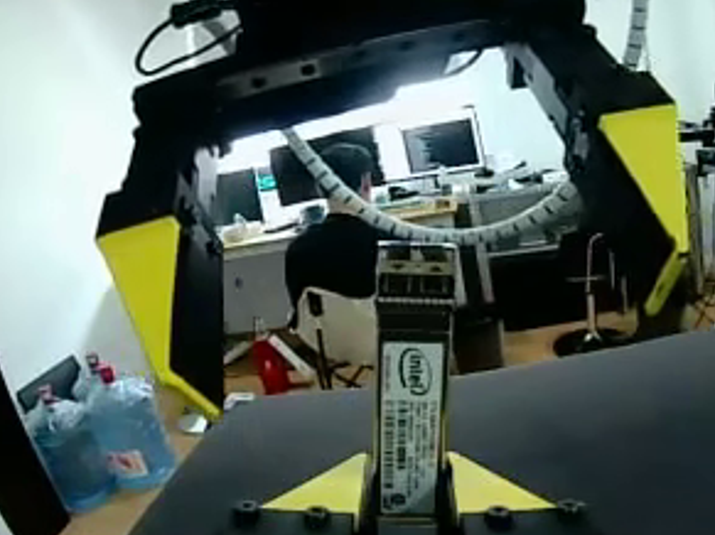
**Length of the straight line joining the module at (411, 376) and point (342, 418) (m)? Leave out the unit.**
0.505

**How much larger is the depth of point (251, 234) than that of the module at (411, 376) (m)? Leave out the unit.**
2.621

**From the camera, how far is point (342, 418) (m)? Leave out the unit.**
0.580

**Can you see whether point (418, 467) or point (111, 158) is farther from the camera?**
point (111, 158)

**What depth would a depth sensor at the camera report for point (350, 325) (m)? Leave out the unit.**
1.687

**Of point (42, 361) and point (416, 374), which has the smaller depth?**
point (416, 374)

